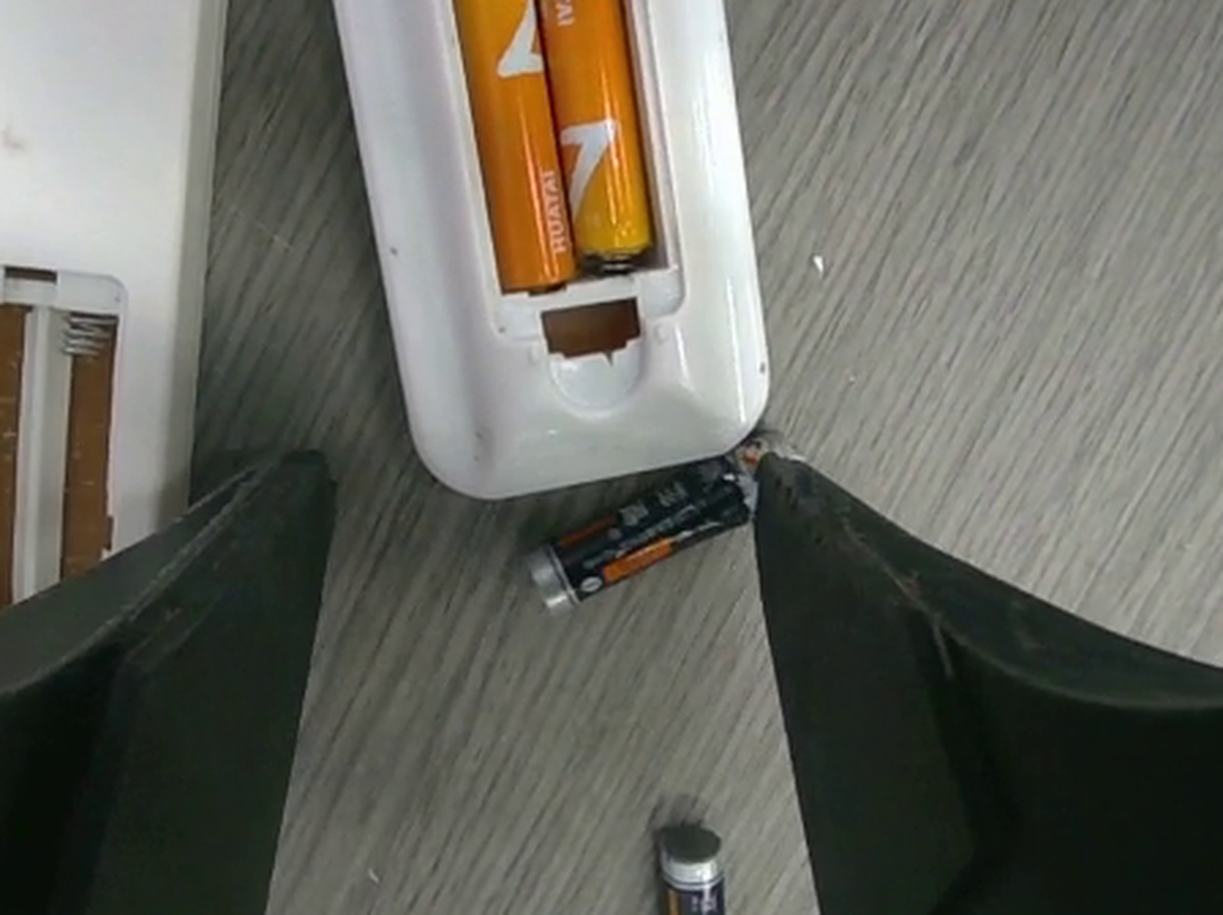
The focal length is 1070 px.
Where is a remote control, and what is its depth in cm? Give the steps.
Position in the image: (344, 14)
Edges: (354, 99), (728, 45)
Apparent size = sqrt((728 - 354)**2 + (99 - 45)**2) = 378 px
Actual size ~ 4.7 cm
Depth = focal length * actual size / apparent size = 1070 * 4.7 / 378 = 13.3 cm
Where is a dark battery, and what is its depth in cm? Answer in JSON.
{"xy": [638, 529], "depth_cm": 15.6}
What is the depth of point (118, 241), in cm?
12.5
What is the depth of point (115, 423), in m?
0.130
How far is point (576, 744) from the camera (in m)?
0.166
